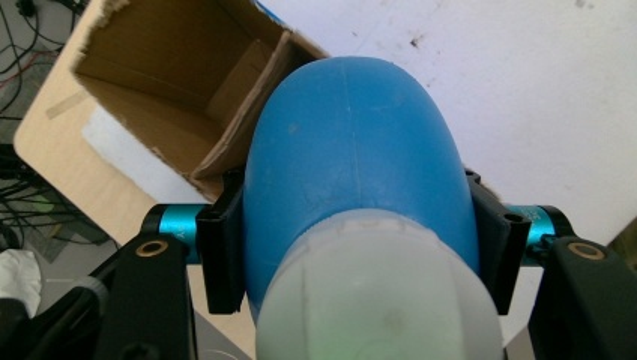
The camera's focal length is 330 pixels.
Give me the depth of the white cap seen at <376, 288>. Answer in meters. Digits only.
0.054
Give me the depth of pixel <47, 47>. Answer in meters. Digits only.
1.121
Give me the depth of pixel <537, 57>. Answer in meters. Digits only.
0.297
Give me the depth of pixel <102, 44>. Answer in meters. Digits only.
0.196
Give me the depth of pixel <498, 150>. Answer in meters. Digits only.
0.308
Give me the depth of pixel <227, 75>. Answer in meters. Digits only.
0.341
